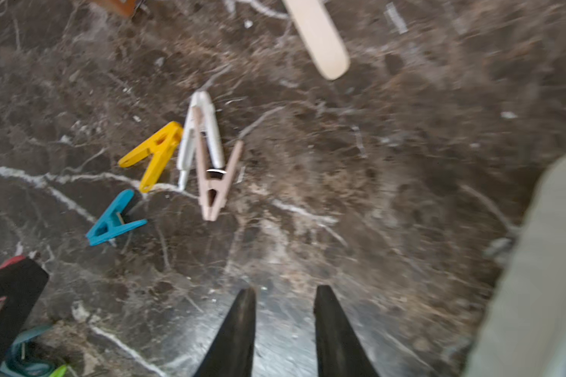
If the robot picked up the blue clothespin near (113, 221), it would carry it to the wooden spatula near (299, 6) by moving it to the right in the frame.
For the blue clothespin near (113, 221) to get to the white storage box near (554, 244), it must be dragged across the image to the right.
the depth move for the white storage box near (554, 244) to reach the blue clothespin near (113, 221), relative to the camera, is farther
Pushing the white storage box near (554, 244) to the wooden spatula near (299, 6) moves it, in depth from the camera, farther
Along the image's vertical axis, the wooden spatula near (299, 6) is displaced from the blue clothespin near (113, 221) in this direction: up.
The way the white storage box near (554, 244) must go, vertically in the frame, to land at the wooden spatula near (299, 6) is up.
